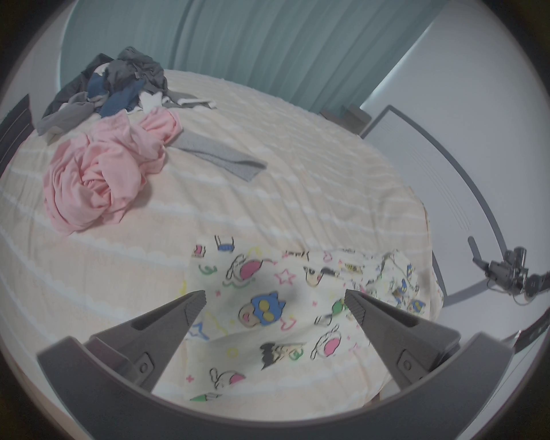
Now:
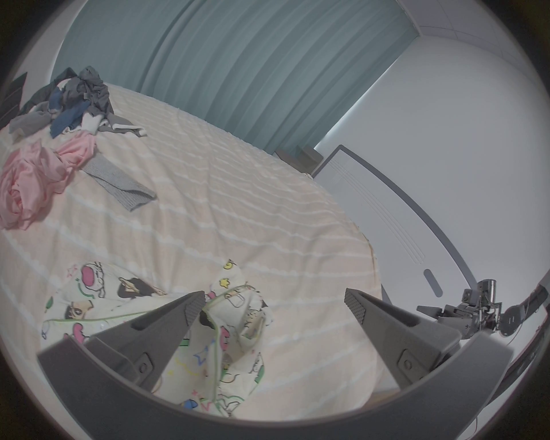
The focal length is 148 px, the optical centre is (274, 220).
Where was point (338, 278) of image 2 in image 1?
[403, 236]
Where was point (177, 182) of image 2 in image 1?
[273, 150]
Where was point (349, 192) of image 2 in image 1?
[401, 155]
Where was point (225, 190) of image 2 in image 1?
[309, 156]
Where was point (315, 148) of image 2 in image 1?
[361, 107]
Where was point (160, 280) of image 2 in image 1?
[304, 238]
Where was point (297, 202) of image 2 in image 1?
[361, 166]
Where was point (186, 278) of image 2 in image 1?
[318, 235]
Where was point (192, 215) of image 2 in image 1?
[300, 181]
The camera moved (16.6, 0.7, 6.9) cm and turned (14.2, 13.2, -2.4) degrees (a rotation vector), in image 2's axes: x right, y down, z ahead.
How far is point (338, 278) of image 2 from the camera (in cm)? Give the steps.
Same point in image 1: (403, 236)
Lens distortion: too large to triangulate
Depth by eye ≈ 46.4 cm
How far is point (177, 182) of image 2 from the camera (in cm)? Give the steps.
Same point in image 1: (273, 150)
Lens distortion: too large to triangulate
Depth by eye ≈ 34.4 cm
